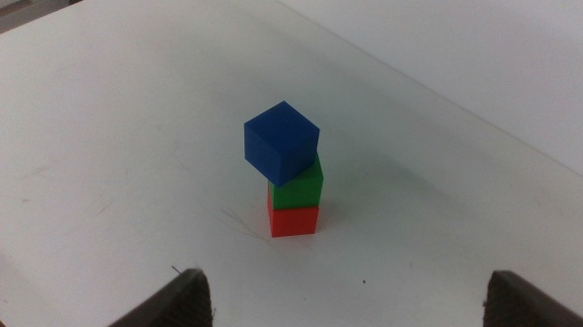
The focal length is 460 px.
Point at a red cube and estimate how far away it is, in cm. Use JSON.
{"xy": [294, 219], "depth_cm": 50.0}
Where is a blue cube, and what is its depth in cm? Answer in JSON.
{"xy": [282, 141], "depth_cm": 41.8}
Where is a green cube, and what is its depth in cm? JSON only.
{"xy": [299, 186], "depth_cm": 46.3}
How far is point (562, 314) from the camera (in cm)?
9.2
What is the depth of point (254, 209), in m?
0.54
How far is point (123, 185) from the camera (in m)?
0.53
